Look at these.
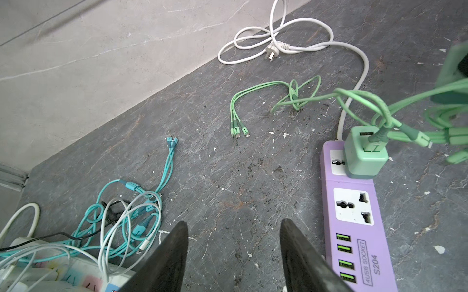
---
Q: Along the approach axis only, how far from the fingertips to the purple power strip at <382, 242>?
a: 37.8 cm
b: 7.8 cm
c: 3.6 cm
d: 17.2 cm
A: c
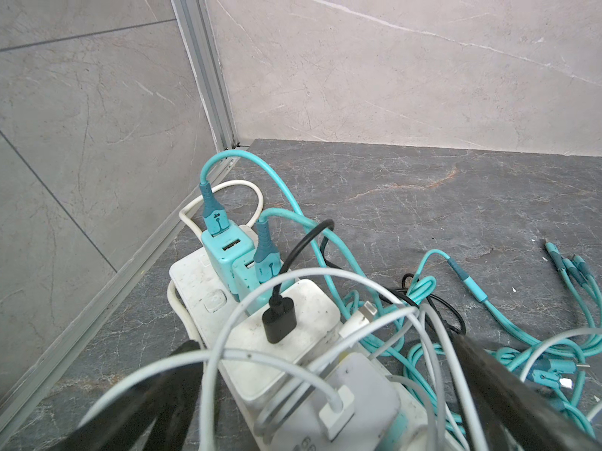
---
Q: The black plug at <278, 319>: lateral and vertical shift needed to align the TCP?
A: left by 1.9 cm, up by 0.3 cm
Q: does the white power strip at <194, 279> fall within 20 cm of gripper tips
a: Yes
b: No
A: a
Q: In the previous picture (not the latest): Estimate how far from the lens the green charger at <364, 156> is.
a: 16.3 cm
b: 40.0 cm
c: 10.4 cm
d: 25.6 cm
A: a
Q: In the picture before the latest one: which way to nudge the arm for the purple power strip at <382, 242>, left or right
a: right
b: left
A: a
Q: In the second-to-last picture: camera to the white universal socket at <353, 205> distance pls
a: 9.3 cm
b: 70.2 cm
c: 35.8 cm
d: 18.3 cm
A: d
